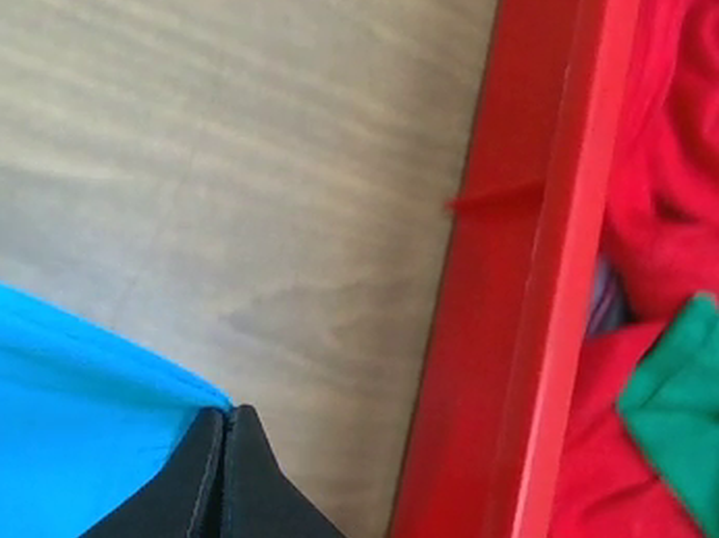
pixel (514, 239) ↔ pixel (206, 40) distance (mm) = 120
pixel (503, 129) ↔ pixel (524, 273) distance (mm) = 62
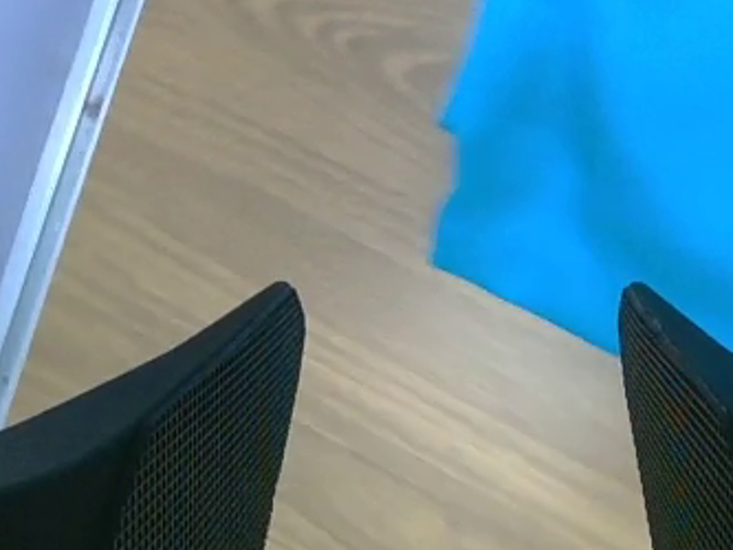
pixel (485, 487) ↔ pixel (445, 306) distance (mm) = 60
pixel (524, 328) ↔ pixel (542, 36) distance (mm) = 89
